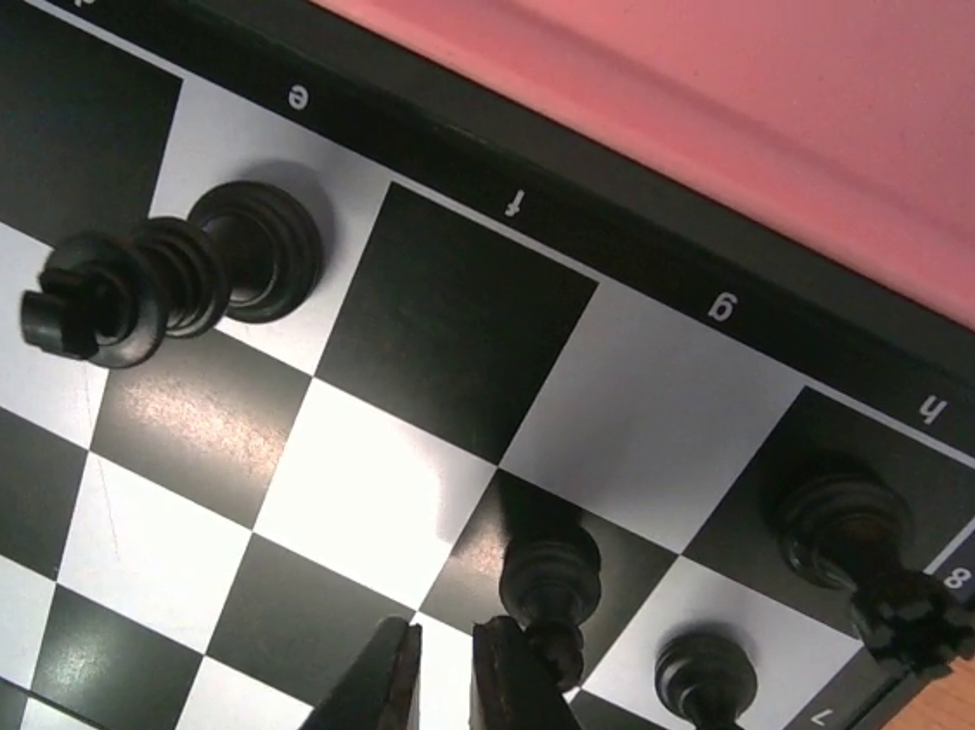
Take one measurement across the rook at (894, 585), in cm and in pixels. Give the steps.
Actual size: about 2.9 cm
Endpoints: (799, 484), (963, 658)
Size in the image = sqrt((963 - 799)^2 + (658 - 484)^2) = 239 px
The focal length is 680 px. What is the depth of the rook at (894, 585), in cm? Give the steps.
Depth = focal length * actual size / size in the image = 680 * 2.9 / 239 = 8.3 cm
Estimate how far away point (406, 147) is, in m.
0.090
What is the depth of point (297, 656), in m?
0.126
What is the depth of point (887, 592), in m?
0.076
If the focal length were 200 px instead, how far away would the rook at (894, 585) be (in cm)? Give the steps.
Depth = focal length * actual size / size in the image = 200 * 2.9 / 239 = 2.4 cm
